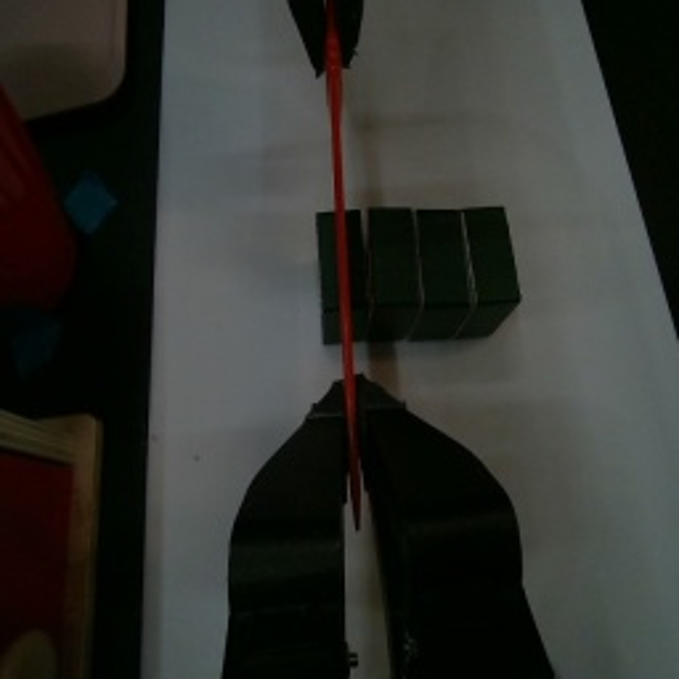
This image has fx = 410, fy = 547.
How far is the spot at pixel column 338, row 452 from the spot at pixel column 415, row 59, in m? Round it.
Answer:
approx. 0.20 metres
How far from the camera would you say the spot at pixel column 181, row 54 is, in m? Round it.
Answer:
approx. 0.23 metres
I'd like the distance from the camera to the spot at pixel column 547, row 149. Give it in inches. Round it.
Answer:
approx. 9 inches
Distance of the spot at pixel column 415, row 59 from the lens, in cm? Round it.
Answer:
approx. 23 centimetres
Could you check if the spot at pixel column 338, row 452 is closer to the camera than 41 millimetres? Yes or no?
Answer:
no
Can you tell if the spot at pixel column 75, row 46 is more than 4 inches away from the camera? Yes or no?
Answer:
yes
